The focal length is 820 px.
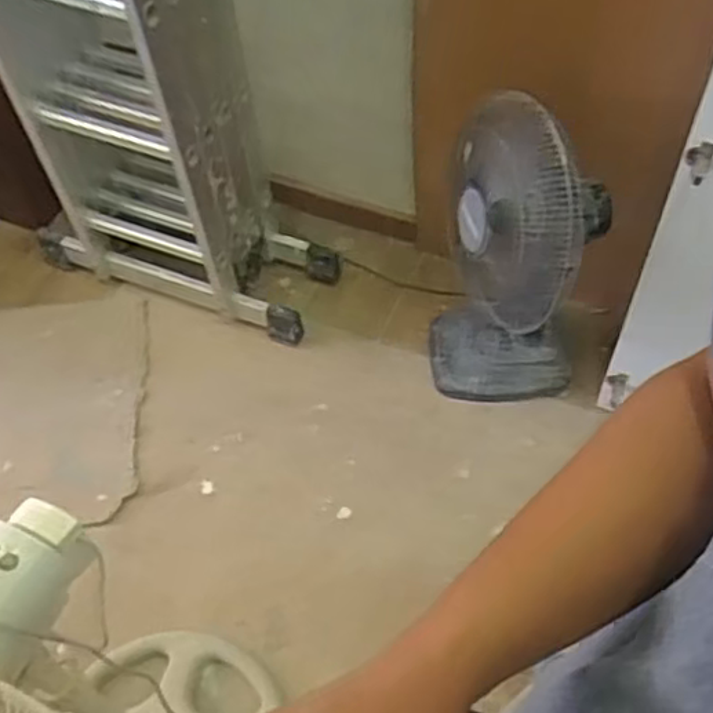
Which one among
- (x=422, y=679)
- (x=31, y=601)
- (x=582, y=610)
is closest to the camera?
(x=422, y=679)

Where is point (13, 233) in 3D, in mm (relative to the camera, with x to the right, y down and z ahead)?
(-848, -295, 2199)

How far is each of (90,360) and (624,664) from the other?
170.6cm

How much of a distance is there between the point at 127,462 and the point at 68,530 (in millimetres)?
877

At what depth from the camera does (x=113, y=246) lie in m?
1.940

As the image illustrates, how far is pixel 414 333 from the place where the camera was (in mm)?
2005

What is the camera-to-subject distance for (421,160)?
2009 mm

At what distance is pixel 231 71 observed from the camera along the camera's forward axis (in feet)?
5.461

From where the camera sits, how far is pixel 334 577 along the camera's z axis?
5.226ft

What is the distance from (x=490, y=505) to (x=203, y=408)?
0.641 metres

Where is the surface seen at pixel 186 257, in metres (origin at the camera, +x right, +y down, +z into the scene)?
(-0.355, -0.204, 1.834)

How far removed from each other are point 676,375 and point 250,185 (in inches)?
59.32

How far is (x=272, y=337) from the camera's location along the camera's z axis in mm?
1906

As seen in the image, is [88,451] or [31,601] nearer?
[31,601]

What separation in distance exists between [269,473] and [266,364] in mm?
276

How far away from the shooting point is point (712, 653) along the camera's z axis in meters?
0.269

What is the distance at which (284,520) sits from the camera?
1.631m

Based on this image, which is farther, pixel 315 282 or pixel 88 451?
pixel 315 282

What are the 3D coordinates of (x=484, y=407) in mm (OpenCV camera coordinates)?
(280, 113, 1750)

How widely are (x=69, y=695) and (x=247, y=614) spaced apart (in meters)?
0.592

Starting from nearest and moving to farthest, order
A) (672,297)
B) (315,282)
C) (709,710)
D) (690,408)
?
1. (709,710)
2. (690,408)
3. (672,297)
4. (315,282)

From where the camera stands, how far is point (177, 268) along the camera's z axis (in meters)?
1.901

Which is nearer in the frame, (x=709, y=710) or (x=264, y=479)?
(x=709, y=710)
